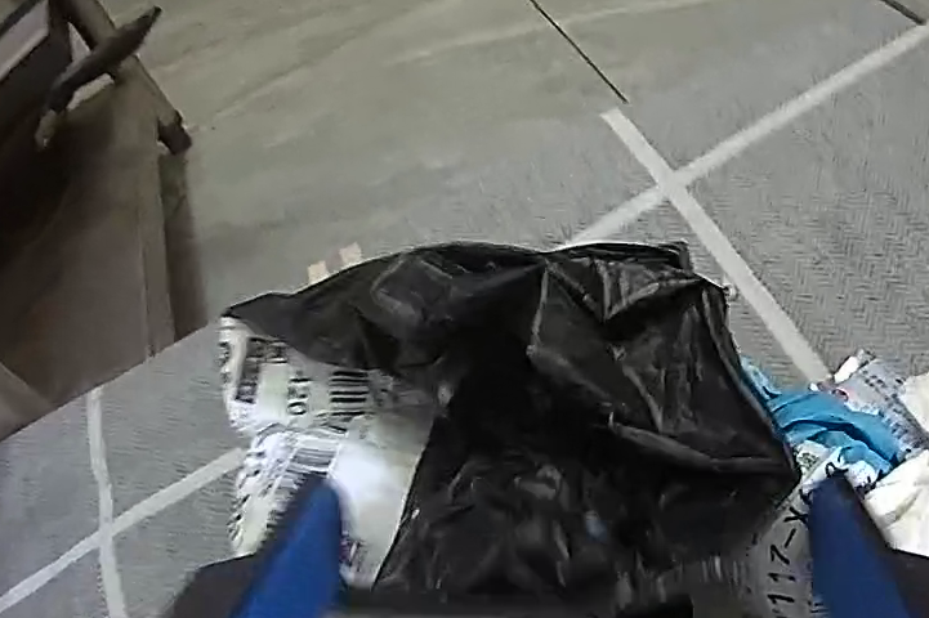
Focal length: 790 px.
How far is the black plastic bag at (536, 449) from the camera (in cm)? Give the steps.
Actual span ≈ 6.5 cm
Edges: (453, 245), (599, 603)
Span in pixels = √((599 - 453)² + (603 - 245)²) = 387 px
Distance = focal length × actual span / span in pixels = 790 × 6.5 / 387 = 13.3 cm
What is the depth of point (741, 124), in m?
0.287
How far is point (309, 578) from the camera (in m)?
0.100
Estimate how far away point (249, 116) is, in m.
0.797
